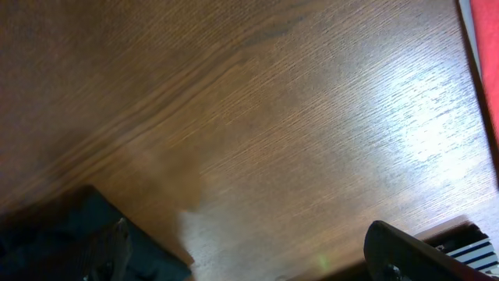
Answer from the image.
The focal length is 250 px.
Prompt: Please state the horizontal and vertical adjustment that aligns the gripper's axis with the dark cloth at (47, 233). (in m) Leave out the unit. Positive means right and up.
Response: [-0.254, -0.168]

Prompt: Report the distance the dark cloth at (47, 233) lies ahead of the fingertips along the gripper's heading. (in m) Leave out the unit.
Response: 0.165

